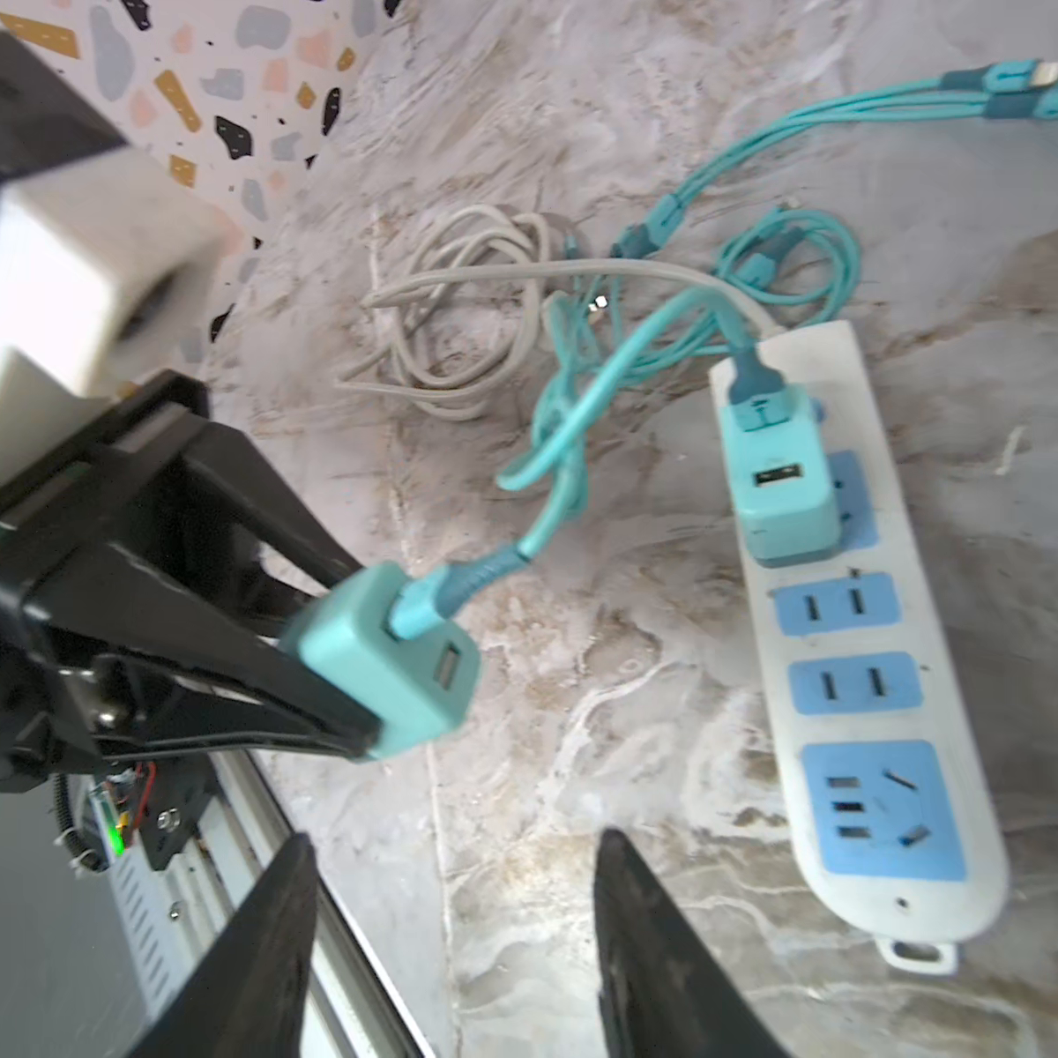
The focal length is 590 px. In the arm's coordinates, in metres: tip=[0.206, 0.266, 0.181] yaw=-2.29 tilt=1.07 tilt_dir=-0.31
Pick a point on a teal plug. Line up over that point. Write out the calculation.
Teal plug: pixel (412, 681)
Spot straight below the gripper: (726, 860)
Offset right in the image ≈ -0.029 m
Offset up in the image ≈ 0.036 m
Image right, in the arm's axes = (cos(yaw), sin(yaw)) = (cos(-2.29), sin(-2.29)) = (-0.659, -0.752)
Image up, in the arm's axes = (-sin(yaw), cos(yaw)) = (0.752, -0.659)
Move = offset right × image right + offset up × image up = -0.029 × (-0.659, -0.752) + 0.036 × (0.752, -0.659) = (0.046, -0.002) m
Goal = tip + move = (0.206, 0.266) + (0.046, -0.002) = (0.252, 0.264) m
Distance to move = √(0.046² + (-0.002)²) = 0.046 m
Lined up already (within 0.02 m)? 0.046 ≥ 0.02, so no
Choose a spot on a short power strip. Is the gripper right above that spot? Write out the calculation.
Short power strip: pixel (882, 780)
Spot straight below the gripper: (726, 860)
Offset right in the image ≈ 0.055 m
Offset up in the image ≈ 0.020 m
Image right, in the arm's axes = (cos(yaw), sin(yaw)) = (cos(-2.29), sin(-2.29)) = (-0.659, -0.752)
Image up, in the arm's axes = (-sin(yaw), cos(yaw)) = (0.752, -0.659)
Move = offset right × image right + offset up × image up = 0.055 × (-0.659, -0.752) + 0.020 × (0.752, -0.659) = (-0.021, -0.055) m
Goal = tip + move = (0.206, 0.266) + (-0.021, -0.055) = (0.185, 0.211) m
Distance to move = √((-0.021)² + (-0.055)²) = 0.059 m
Lined up (within 0.02 m)? 0.059 ≥ 0.02, so no
